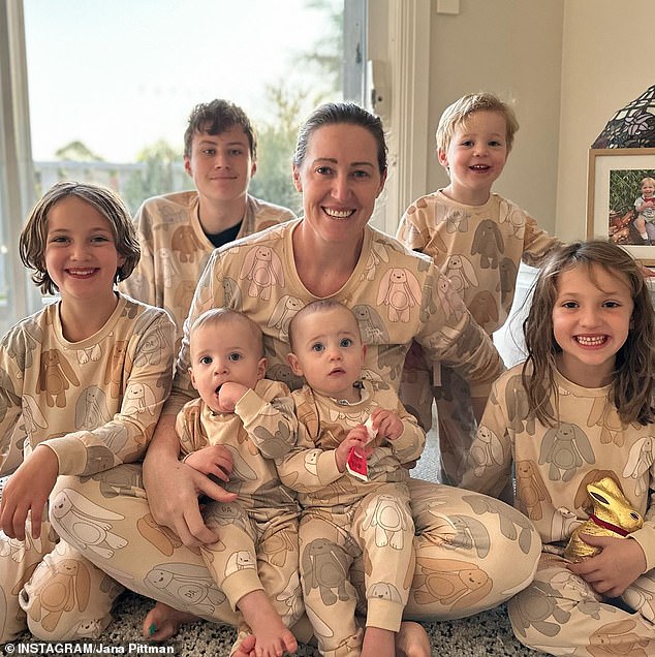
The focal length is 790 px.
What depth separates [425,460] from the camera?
243 centimetres

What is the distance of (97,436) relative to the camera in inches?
55.9

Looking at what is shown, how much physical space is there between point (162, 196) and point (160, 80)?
78cm

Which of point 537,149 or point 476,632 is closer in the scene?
point 476,632

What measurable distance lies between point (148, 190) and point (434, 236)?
127 centimetres

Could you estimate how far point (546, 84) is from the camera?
8.87ft

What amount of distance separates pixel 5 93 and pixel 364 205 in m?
1.66

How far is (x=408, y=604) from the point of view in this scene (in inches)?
55.5

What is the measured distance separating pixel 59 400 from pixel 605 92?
6.20 ft

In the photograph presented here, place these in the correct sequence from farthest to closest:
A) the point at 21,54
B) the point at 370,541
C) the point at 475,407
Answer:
the point at 21,54 > the point at 475,407 > the point at 370,541

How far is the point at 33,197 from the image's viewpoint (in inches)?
108

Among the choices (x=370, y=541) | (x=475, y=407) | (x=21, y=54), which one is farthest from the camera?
(x=21, y=54)

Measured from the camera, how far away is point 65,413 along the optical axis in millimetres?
1559

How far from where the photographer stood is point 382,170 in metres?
1.60

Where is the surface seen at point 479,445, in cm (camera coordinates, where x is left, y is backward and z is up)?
(-31, -161, -24)

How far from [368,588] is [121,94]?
2.08 m

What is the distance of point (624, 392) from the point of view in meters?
1.51

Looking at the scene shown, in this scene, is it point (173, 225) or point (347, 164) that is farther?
point (173, 225)

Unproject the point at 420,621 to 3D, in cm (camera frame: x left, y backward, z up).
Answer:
(-18, -149, -55)

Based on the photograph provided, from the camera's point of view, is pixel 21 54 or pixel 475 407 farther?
pixel 21 54

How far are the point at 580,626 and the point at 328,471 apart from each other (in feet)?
1.66

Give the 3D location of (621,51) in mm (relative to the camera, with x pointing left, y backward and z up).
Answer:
(-887, -2377, 837)

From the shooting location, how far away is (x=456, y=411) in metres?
2.00
